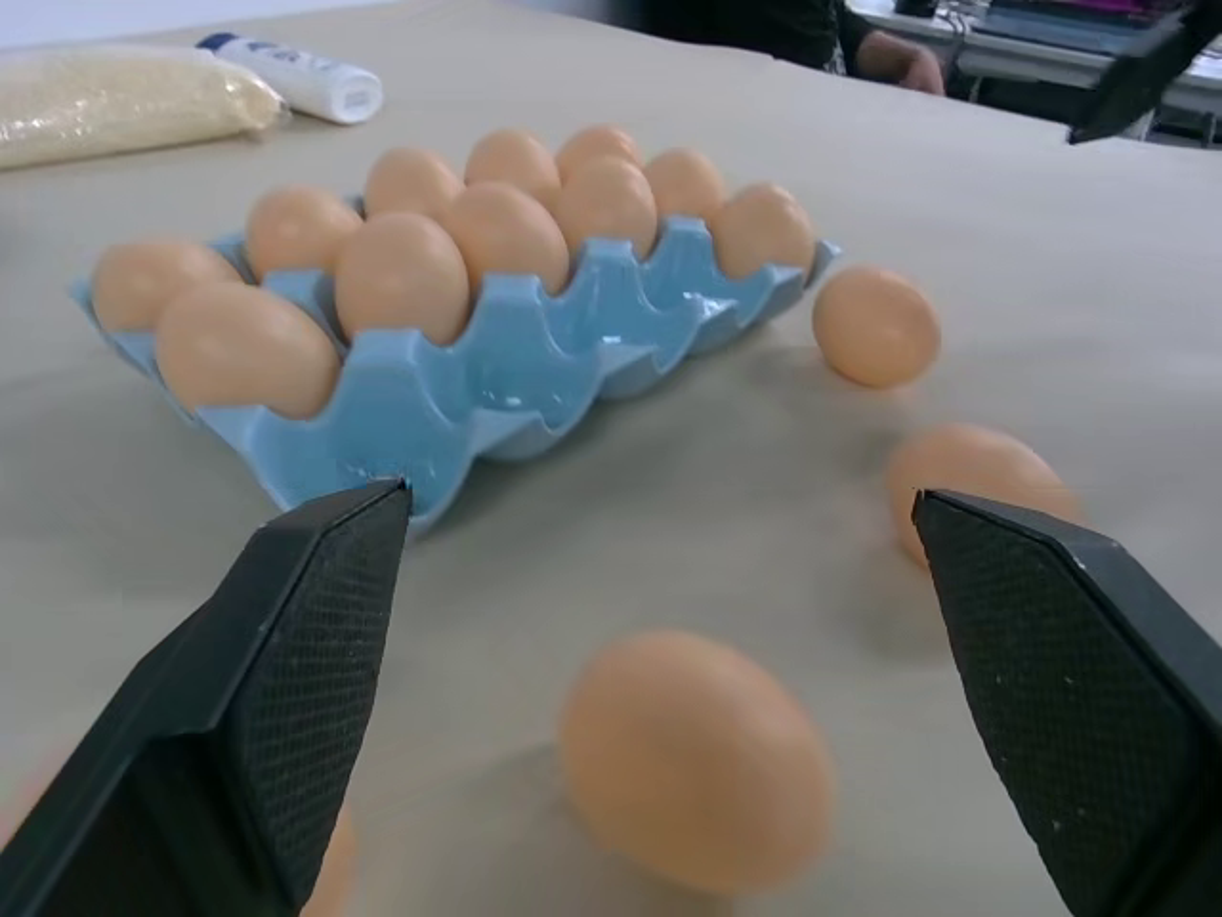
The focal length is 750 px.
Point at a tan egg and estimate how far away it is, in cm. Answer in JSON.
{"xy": [138, 276], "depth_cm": 19.7}
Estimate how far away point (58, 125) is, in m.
0.358
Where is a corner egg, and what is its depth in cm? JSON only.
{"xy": [401, 272], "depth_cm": 20.5}
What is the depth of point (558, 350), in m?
0.214
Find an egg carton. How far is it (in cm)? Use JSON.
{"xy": [417, 409], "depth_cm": 18.8}
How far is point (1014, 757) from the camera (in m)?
0.078
